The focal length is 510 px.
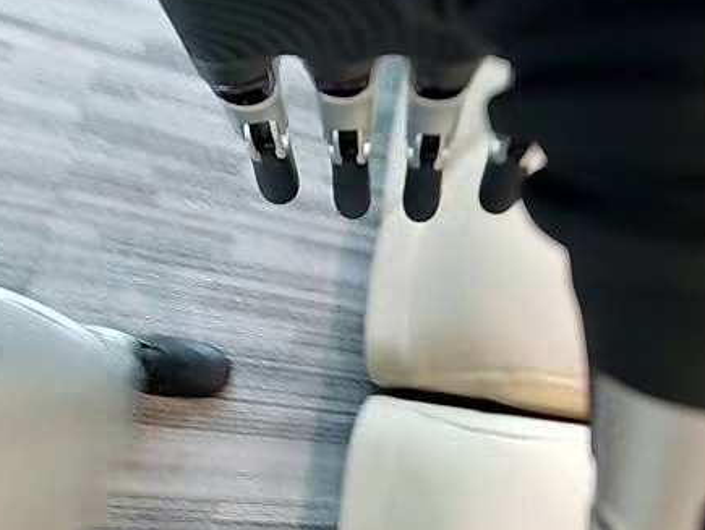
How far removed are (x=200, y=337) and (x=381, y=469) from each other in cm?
26.5

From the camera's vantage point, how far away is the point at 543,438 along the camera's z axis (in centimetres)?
28.7

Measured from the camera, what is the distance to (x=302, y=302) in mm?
630

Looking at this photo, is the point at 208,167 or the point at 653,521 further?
the point at 208,167

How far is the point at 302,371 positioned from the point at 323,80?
1.699ft

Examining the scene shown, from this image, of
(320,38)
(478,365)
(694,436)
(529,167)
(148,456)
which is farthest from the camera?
(148,456)

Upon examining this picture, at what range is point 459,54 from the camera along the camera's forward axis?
0.299ft

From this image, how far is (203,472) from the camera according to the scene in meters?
0.579

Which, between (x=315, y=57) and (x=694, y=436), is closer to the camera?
(x=694, y=436)

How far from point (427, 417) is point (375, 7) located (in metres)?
0.374

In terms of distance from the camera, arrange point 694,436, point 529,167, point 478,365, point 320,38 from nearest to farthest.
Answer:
point 694,436
point 320,38
point 529,167
point 478,365

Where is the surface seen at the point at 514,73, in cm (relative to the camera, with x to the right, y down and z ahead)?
(2.0, -2.3, 6.1)

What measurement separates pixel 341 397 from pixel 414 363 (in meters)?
0.159

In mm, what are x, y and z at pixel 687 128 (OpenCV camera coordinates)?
(32, -13, 45)

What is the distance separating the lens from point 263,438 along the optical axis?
59.7 cm

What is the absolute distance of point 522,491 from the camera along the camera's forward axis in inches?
11.28

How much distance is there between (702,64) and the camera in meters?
0.042

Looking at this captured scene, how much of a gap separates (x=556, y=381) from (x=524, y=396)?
0.028m

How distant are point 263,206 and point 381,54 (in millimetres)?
563

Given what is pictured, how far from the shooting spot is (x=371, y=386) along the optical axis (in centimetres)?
63.0

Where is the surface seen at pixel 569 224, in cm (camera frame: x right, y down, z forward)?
(2.8, -0.5, 6.2)

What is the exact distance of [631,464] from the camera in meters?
0.066

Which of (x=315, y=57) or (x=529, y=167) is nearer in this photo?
(x=315, y=57)
